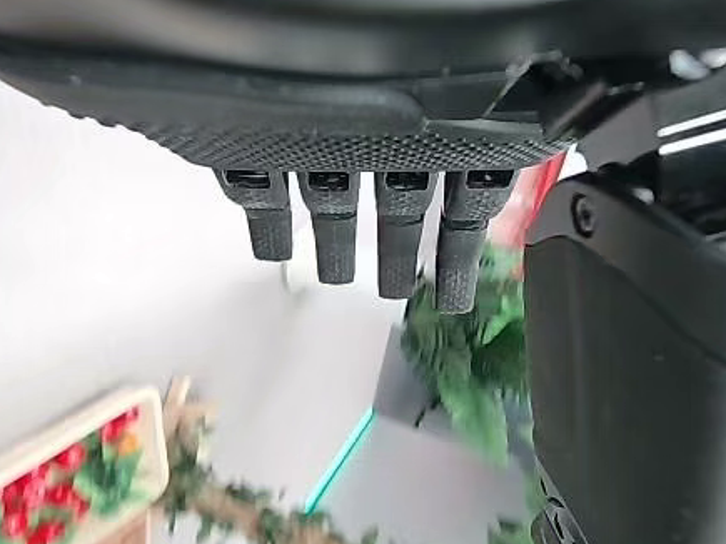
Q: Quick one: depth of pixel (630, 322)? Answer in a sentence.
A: Pixel (630, 322) lies at roughly 6.3cm from the camera.
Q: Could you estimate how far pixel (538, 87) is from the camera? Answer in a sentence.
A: The estimated depth of pixel (538, 87) from the camera is 6.6cm.
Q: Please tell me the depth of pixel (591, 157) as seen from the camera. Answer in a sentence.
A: Pixel (591, 157) has a depth from the camera of 7.1cm.
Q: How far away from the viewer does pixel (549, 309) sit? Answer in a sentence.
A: The camera depth at pixel (549, 309) is 8.2cm.
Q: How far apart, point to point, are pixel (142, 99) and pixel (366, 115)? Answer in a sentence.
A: The 3D distance between pixel (142, 99) and pixel (366, 115) comes to 2.8cm.
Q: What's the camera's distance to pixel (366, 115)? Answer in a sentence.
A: As far as I can tell, pixel (366, 115) is 6.7cm from the camera.
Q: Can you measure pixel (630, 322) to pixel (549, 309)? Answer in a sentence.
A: In the real scene, pixel (630, 322) and pixel (549, 309) are separated by 1.9cm, point to point.
